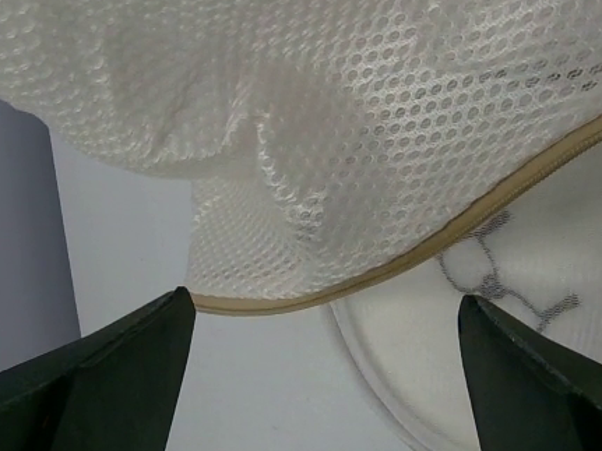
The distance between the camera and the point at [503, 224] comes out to 19.2 cm.
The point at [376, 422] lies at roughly 25.1 cm from the camera.
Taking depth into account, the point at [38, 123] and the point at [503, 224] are 40.2 cm apart.
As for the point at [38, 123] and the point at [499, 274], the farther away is the point at [38, 123].
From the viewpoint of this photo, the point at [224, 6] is 14.4 cm away.
